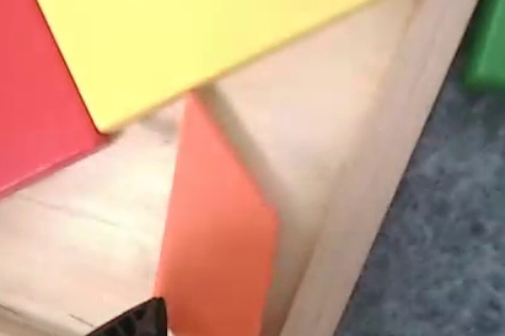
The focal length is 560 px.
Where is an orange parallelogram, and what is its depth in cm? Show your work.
Position in the image: (216, 259)
Edge pixels: (161, 252), (272, 270)
Apparent span = sqrt((272 - 161)**2 + (270 - 252)**2) = 112 px
Physical span ~ 2.6 cm
Distance from the camera = focal length * physical span / apparent span = 560 * 2.6 / 112 = 13.0 cm
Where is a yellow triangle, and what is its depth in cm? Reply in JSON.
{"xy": [167, 6], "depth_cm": 12.6}
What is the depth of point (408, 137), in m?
0.122
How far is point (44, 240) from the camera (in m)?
0.143
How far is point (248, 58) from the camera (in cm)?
12.5
